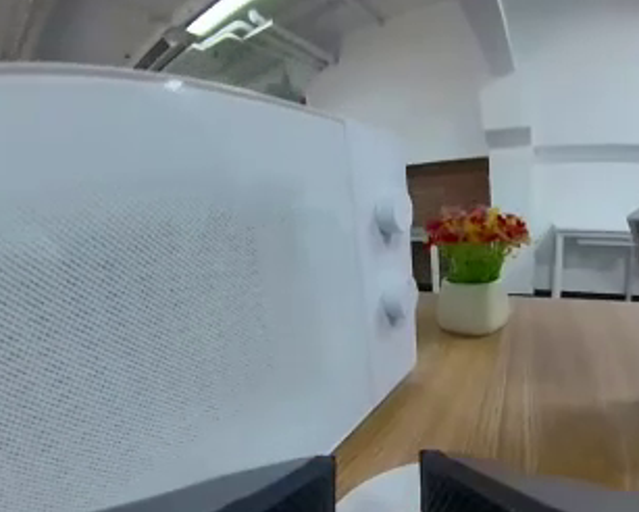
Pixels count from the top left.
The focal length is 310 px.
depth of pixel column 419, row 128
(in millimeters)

3110

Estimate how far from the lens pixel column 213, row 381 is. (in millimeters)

133

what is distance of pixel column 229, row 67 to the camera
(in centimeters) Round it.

402

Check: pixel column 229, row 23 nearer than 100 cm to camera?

No.

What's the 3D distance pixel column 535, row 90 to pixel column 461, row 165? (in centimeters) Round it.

102

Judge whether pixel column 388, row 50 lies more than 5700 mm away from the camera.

No.

